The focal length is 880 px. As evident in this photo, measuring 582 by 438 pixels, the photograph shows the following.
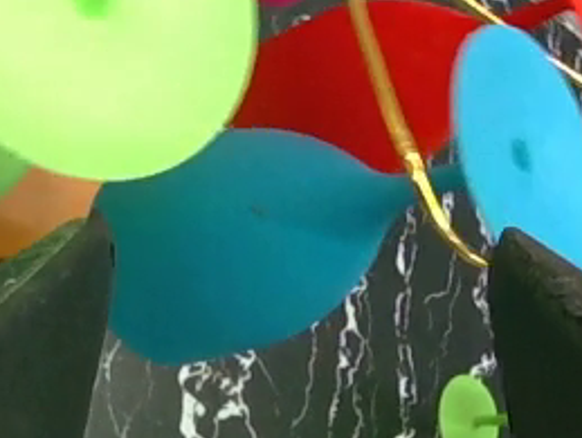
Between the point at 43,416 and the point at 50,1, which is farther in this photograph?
the point at 50,1

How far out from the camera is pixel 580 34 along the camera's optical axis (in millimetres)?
1001

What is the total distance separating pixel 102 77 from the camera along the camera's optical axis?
0.170 meters

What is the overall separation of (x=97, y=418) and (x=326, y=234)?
28.5cm

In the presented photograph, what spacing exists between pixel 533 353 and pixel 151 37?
101mm

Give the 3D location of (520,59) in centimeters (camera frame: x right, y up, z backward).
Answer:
(6.5, 4.5, -24.5)

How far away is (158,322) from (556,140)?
0.145 meters

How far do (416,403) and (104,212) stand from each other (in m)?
0.428

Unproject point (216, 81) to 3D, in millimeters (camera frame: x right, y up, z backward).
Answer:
(-16, 29, -186)

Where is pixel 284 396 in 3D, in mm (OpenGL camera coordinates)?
(-4, -118, -606)

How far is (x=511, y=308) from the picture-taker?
133mm

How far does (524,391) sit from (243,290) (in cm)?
16.8

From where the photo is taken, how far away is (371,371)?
666 mm

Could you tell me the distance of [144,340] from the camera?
1.042 feet

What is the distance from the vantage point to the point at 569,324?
102 mm

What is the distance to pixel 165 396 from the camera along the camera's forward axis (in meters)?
0.545

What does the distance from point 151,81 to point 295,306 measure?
0.426 feet

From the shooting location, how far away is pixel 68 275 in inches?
4.95

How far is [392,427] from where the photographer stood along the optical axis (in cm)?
66.9
